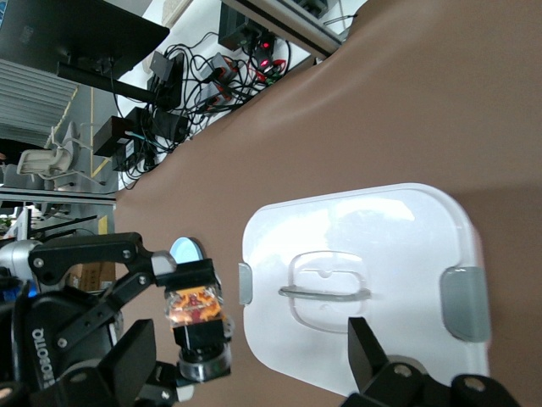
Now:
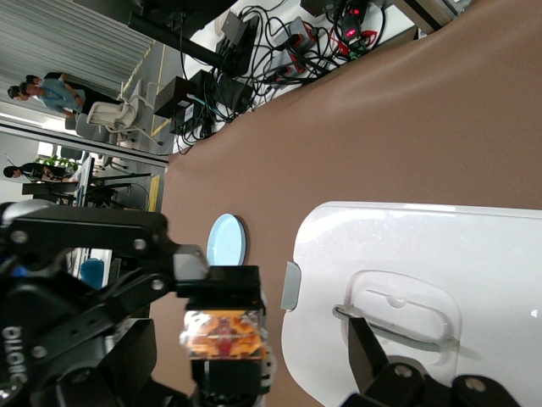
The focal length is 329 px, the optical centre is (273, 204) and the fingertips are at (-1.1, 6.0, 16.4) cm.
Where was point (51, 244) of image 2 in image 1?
[62, 264]
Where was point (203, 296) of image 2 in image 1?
[176, 283]
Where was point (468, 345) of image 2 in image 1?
[376, 291]
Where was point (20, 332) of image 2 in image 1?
[43, 333]
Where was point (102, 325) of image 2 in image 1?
[107, 315]
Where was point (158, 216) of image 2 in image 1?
[134, 234]
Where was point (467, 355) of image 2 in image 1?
[376, 299]
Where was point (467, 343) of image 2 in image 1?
[375, 290]
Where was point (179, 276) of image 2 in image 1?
[156, 272]
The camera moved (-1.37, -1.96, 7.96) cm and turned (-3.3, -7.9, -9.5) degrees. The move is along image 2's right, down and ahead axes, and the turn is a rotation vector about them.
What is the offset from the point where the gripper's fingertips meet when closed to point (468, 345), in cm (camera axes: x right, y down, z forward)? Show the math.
Same point in image 1: (376, 291)
Lens distortion: small
Corrected for the turn = (376, 291) rotated by (3.3, 7.9, 9.5) degrees = (411, 295)
Shift in x = 411 - 468 = -57 px
Pixels from centre = 411 - 273 = 138 px
Depth = (focal length · move right - pixels from centre · move ahead) / shift = (329 · (-1.37) - 138 · 7.96) / (-57) = (-450.73 - 1098.48) / (-57) = -1549.21 / (-57) = 27.2 cm
Right of the camera ≈ 16.4 cm
Down from the camera ≈ 11.8 cm
Offset = (right, down, depth) - fingertips = (16.4, 11.8, 27.2) - (-1.1, 6.0, 16.4) = (17.5, 5.8, 10.8) cm
Between the fingers? no
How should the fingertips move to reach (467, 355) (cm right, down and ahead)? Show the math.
Same point in image 1: (376, 299)
Lens distortion: small
Corrected for the turn = (376, 299) rotated by (3.3, 7.9, 9.5) degrees = (409, 303)
Shift in x = 409 - 467 = -58 px
Pixels from centre = 409 - 273 = 136 px
Depth = (focal length · move right - pixels from centre · move ahead) / shift = (329 · (-1.37) - 136 · 7.96) / (-58) = (-450.73 - 1082.56) / (-58) = -1533.29 / (-58) = 26.4 cm
Right of the camera ≈ 15.8 cm
Down from the camera ≈ 12.3 cm
Offset = (right, down, depth) - fingertips = (15.8, 12.3, 26.4) - (-1.1, 6.0, 16.4) = (16.9, 6.3, 10.0) cm
Between the fingers? no
